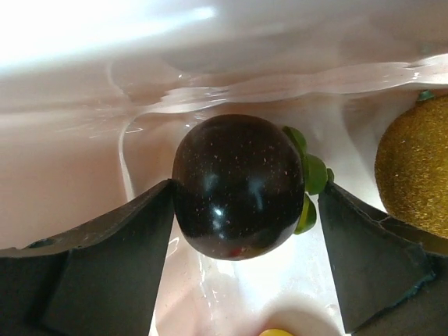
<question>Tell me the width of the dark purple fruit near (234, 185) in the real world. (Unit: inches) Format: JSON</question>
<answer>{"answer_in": 2.1}</answer>
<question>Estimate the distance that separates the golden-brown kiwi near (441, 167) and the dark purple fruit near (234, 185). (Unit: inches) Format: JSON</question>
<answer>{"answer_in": 2.9}</answer>
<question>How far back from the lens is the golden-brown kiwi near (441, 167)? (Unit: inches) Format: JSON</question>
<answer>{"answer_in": 4.1}</answer>
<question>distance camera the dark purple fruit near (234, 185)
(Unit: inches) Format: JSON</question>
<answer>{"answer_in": 4.6}</answer>
